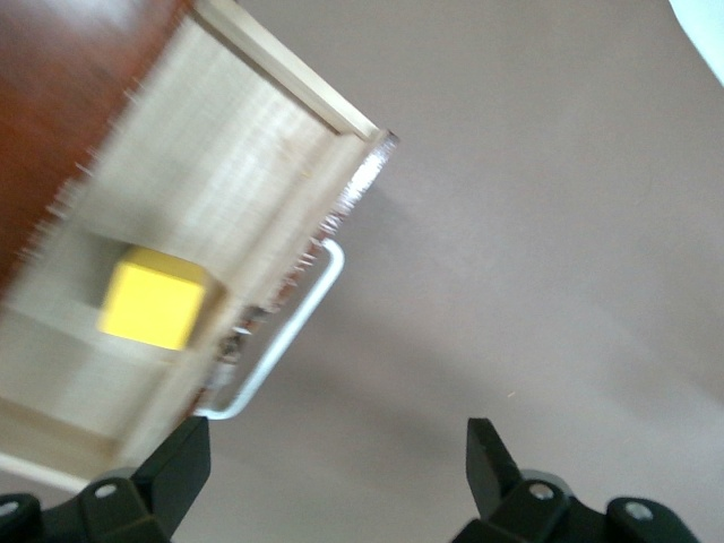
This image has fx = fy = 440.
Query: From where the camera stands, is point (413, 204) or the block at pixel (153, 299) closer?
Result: the block at pixel (153, 299)
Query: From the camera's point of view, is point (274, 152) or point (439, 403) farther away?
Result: point (439, 403)
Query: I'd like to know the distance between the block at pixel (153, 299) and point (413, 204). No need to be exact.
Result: 289 mm
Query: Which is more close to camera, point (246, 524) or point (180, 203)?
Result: point (180, 203)
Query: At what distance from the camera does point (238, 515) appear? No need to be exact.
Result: 530 mm
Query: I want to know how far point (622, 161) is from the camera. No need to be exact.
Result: 548 mm
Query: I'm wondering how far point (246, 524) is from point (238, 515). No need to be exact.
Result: 18 mm
